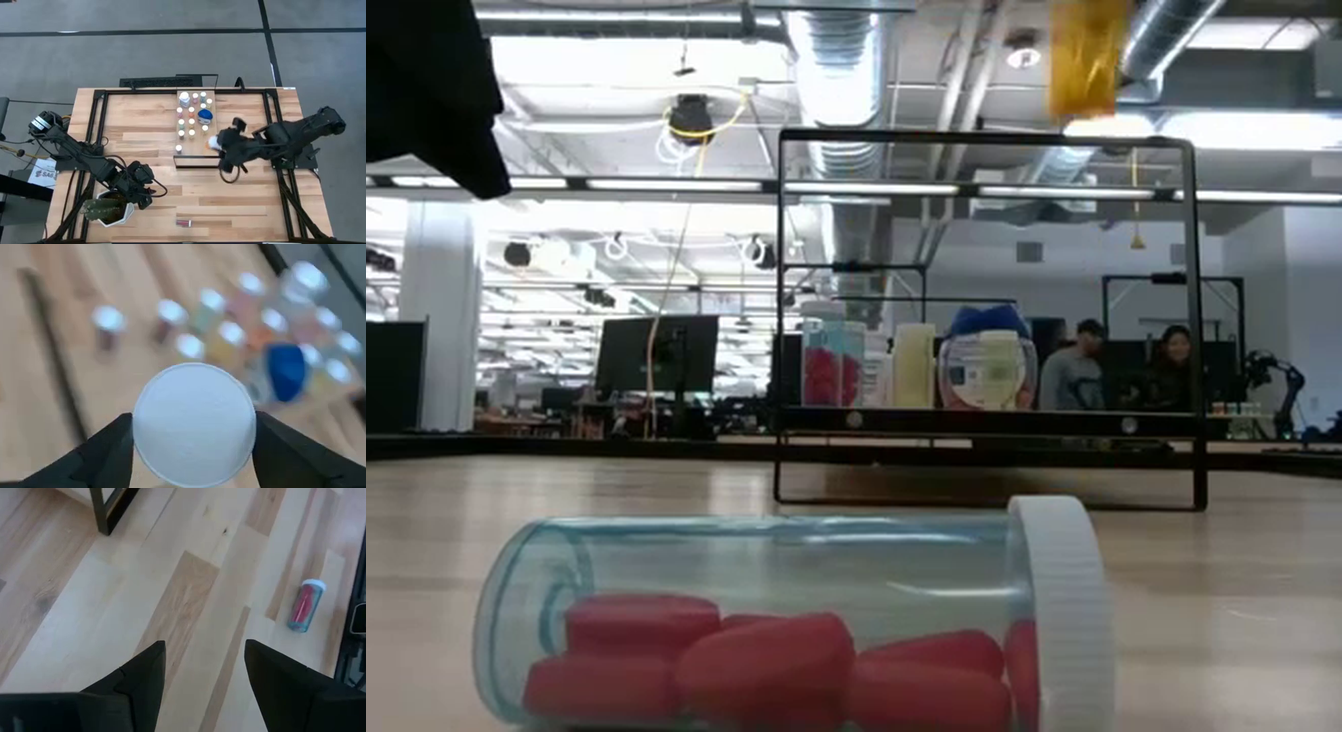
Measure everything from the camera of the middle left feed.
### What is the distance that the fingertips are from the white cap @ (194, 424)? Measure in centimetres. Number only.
1.0

